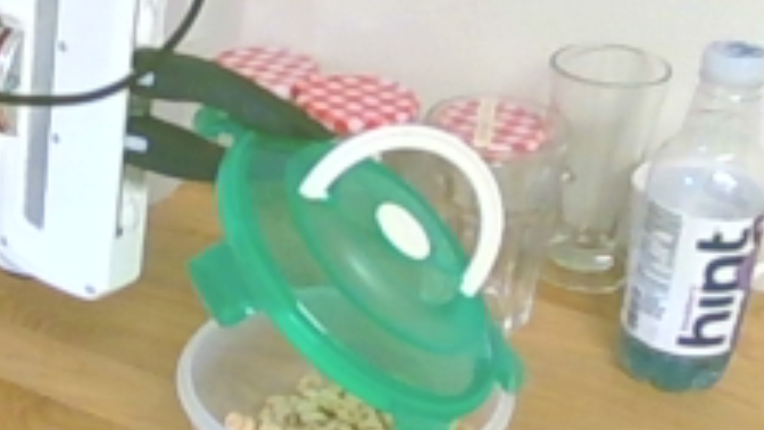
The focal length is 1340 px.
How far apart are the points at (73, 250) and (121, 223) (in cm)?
3.0
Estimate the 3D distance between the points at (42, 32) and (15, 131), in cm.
5.3
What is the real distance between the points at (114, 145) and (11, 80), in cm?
6.2
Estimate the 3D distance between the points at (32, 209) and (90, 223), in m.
0.037
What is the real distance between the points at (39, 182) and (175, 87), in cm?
9.4
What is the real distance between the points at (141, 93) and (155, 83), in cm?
0.9
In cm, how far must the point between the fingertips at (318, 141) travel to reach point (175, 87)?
7.2
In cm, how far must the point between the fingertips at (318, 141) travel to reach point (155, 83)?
8.3
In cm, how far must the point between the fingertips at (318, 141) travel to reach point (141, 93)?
8.9
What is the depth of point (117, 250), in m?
0.669
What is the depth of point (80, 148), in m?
0.649
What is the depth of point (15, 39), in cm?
65.0
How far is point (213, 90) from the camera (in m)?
0.613
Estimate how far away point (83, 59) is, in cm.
63.5
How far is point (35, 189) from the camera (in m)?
0.673
